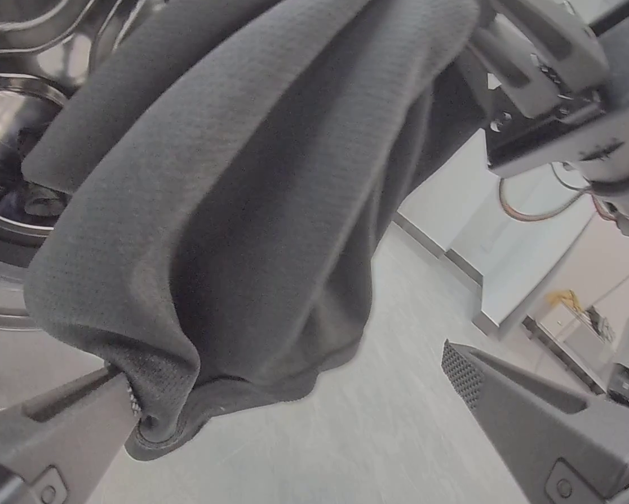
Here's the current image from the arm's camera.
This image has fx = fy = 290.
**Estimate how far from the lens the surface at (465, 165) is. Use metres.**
Close to 2.171 metres.

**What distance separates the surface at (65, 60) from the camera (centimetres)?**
28.2 centimetres from the camera.

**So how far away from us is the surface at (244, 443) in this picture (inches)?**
I'd estimate 21.0 inches.

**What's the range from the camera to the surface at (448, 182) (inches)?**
It's 88.9 inches away.

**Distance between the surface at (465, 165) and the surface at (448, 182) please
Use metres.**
It comes to 0.194 metres.

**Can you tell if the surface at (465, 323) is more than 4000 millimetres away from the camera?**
Nope.

